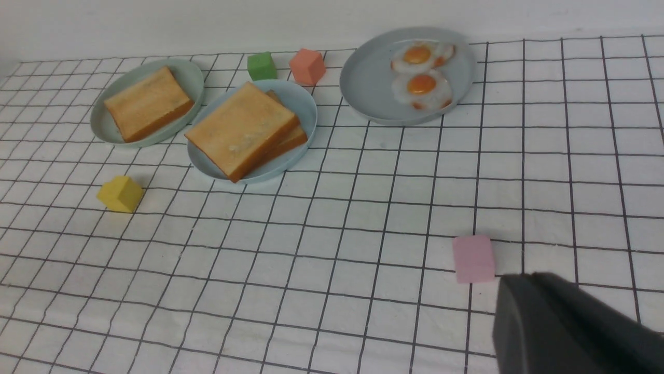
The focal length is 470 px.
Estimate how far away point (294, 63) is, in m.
0.686
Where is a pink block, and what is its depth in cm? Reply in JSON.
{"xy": [472, 258], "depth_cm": 44.4}
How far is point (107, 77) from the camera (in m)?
0.852
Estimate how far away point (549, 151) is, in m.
0.538
